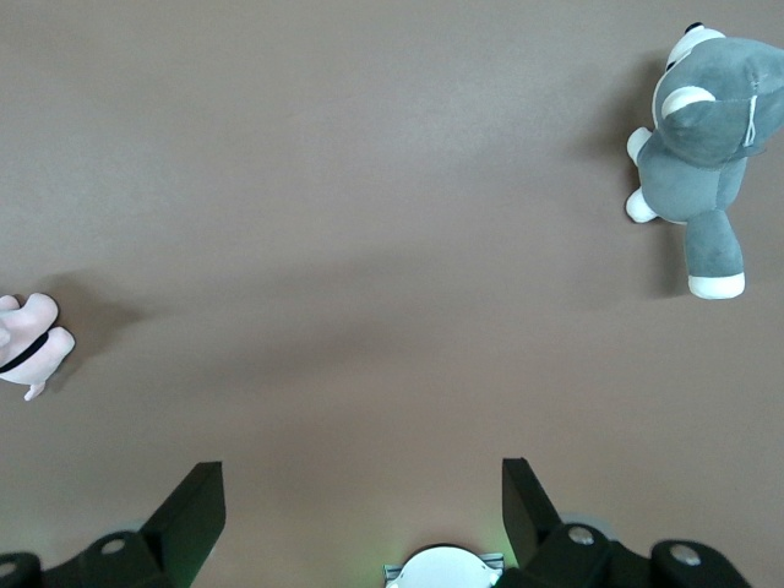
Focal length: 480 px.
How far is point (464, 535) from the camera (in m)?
0.706
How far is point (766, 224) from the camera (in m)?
0.582
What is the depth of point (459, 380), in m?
0.649
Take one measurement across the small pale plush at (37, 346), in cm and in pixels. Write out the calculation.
Actual span: about 14.2 cm
Edges: (37, 294), (37, 395)
Span in pixels = 395 - 294 = 101 px
